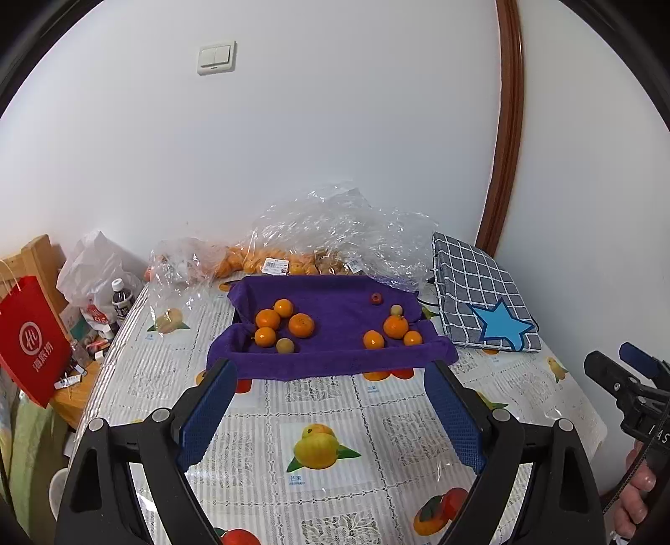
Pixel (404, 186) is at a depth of 63 cm.
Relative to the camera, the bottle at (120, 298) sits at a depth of 44 cm.
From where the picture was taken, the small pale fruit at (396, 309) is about 47 cm away.
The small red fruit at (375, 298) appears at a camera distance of 51 cm.
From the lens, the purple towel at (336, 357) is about 35 cm away.
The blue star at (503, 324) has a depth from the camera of 45 cm.
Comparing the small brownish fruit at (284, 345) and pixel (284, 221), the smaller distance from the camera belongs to the small brownish fruit at (284, 345).
